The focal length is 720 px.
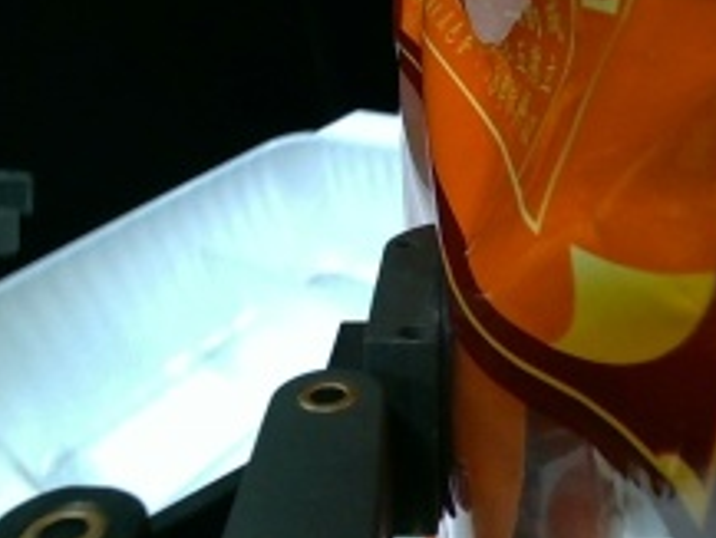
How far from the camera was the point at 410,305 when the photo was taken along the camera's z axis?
92mm

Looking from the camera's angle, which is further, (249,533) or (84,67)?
(84,67)

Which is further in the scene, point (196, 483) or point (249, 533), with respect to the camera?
point (196, 483)

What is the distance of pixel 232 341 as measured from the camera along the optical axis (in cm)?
43.2

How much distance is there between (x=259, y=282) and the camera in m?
0.444

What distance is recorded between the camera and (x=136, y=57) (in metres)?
1.261

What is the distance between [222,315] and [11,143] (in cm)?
88.0

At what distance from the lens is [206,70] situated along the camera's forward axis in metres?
1.356

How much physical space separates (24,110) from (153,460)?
95.5cm

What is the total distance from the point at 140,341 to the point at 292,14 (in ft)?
3.901

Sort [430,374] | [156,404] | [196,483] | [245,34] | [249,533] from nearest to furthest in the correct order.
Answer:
[249,533] → [430,374] → [196,483] → [156,404] → [245,34]

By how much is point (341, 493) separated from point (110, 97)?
4.210ft

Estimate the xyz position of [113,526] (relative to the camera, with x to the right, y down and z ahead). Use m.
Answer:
(-0.020, 0.022, 0.064)

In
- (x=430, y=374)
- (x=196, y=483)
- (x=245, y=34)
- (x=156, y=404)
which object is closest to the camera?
(x=430, y=374)

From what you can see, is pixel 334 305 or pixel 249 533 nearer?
pixel 249 533

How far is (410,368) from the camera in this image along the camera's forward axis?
3.33 inches

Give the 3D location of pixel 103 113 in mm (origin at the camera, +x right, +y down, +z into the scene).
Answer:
(-415, -257, 1244)

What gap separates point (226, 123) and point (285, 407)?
138.5 centimetres

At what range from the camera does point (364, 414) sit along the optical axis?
0.246 feet

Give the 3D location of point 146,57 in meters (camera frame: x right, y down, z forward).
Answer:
(-0.355, -0.361, 1.273)

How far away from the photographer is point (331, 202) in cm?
44.6

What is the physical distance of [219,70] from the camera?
1.374 m

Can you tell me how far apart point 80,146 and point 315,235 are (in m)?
0.892
